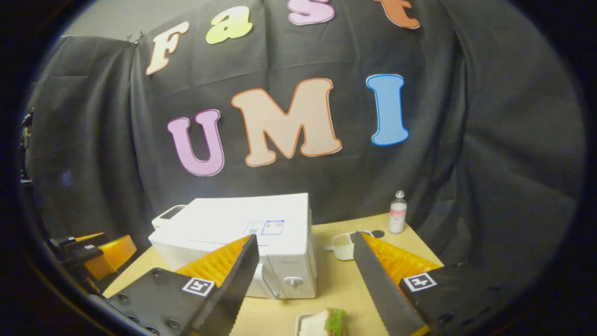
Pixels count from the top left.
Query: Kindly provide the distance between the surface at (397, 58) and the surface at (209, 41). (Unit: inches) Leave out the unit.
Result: 29.3
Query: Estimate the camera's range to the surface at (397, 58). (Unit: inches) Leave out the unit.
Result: 20.7
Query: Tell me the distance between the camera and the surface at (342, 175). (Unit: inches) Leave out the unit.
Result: 26.9
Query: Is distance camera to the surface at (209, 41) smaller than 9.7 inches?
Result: no
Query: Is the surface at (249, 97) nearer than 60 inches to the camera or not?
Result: yes
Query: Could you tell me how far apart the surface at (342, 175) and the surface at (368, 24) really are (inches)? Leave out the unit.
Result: 27.1
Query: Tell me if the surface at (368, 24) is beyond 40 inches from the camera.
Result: no
